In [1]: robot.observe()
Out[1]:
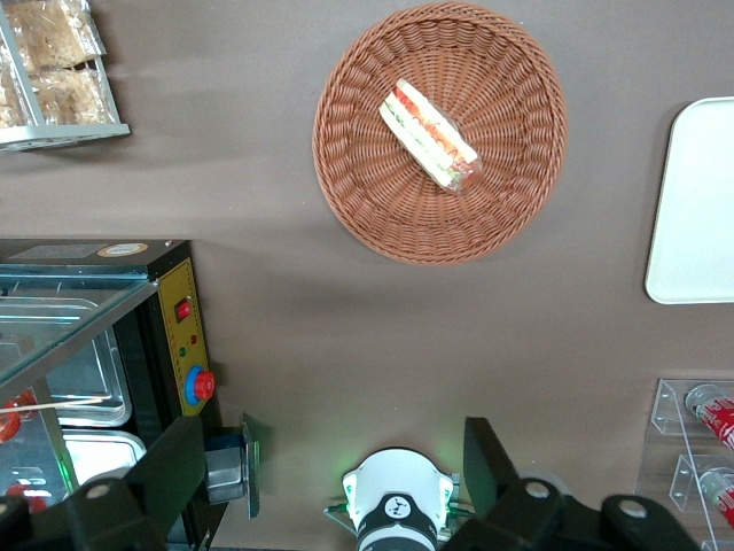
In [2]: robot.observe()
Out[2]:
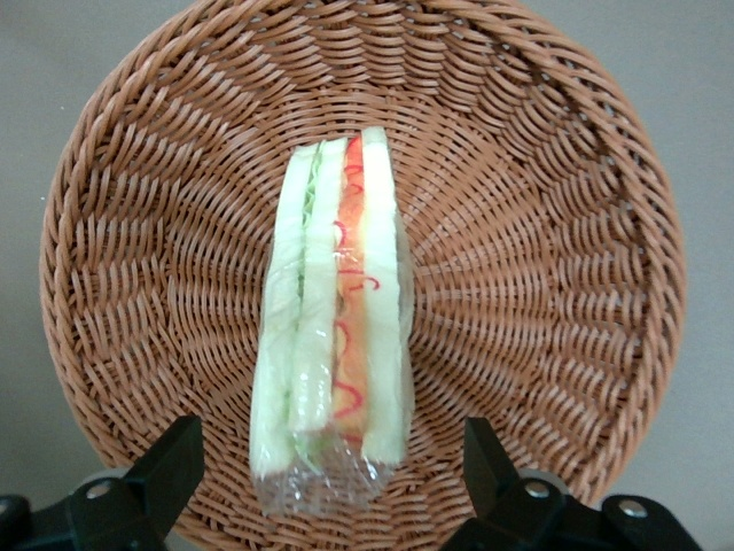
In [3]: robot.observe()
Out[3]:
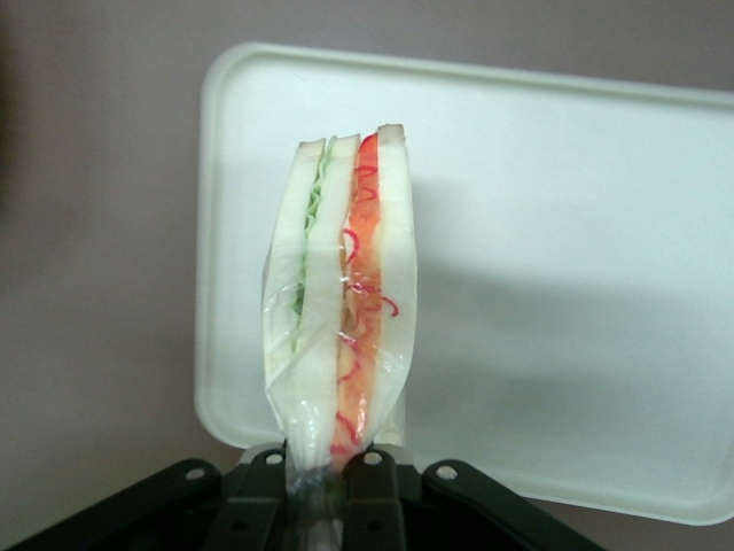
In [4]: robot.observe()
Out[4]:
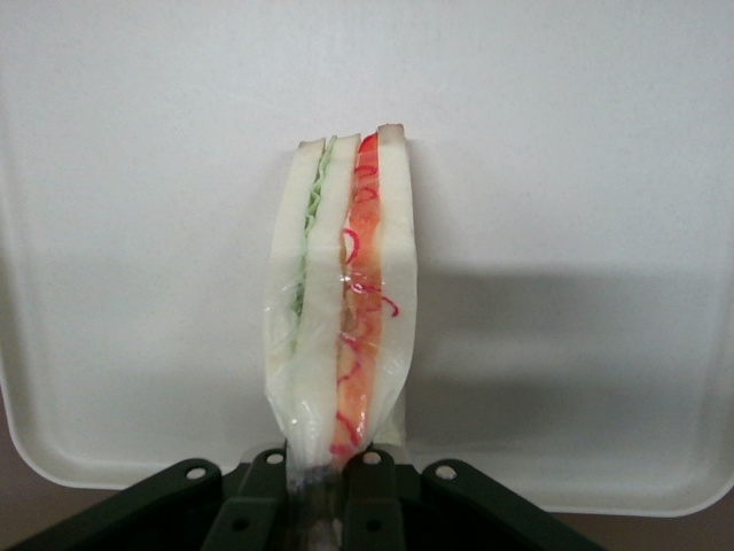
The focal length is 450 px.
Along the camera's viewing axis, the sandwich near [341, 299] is 14 centimeters out.
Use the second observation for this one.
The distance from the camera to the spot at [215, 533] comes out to 23 centimeters.
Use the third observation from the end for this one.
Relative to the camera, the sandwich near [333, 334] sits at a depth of 15 centimeters.
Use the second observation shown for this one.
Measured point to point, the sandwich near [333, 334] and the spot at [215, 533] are 16 centimeters apart.
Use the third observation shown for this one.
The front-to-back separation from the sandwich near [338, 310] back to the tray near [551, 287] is 14 centimeters.
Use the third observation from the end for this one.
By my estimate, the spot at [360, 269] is 16 centimeters from the camera.
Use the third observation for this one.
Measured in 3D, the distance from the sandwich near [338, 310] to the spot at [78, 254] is 26 centimeters.
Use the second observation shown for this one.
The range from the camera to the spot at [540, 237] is 23 centimeters.
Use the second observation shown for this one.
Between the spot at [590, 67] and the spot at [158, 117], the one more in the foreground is the spot at [590, 67].
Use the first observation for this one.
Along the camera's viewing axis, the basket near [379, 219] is 59 centimeters out.
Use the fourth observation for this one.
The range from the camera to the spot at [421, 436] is 24 centimeters.
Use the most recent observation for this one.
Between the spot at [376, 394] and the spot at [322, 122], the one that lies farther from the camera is the spot at [322, 122].
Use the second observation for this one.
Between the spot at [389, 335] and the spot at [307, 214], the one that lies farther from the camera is the spot at [307, 214].
